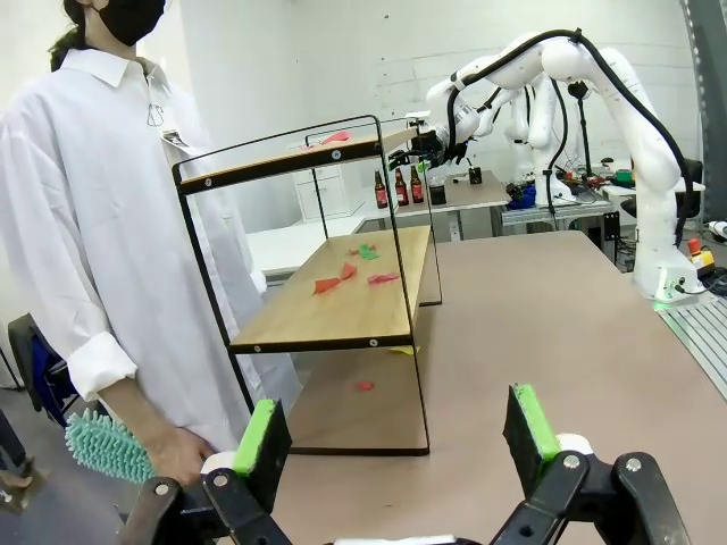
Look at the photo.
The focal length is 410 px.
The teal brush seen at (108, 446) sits 543 mm from the camera.
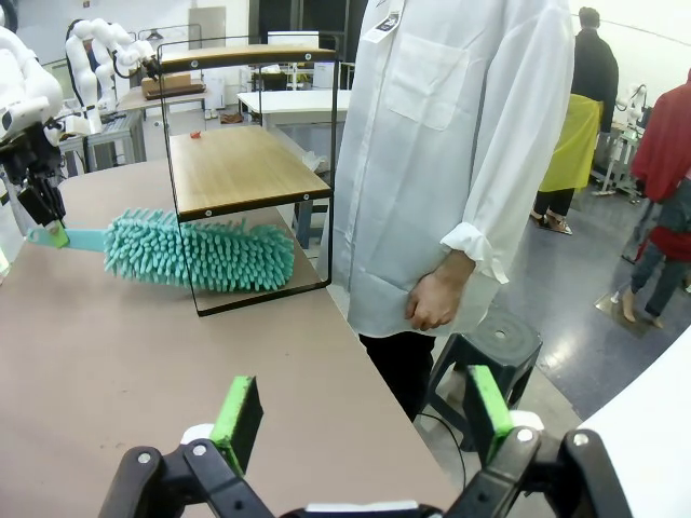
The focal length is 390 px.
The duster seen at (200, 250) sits 534 mm from the camera.
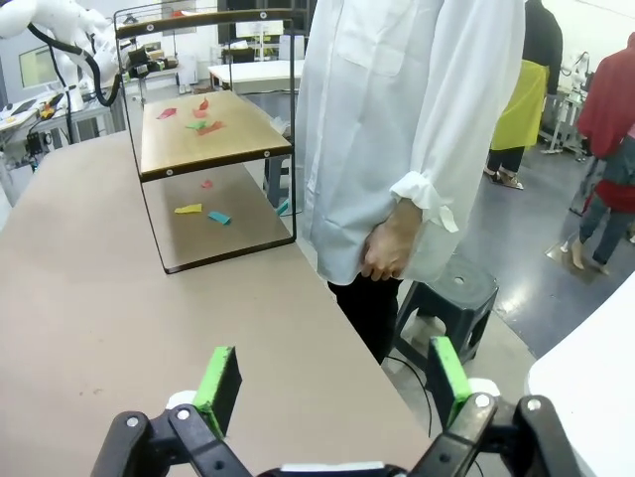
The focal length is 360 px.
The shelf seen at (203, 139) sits 486 mm from the camera.
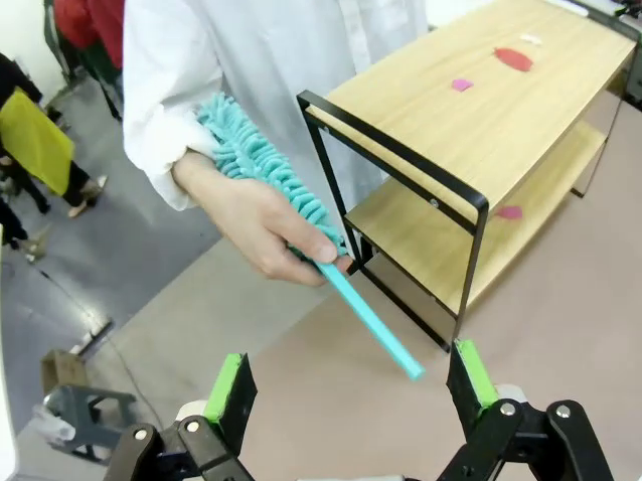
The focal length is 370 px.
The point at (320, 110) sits 325 mm from the camera.
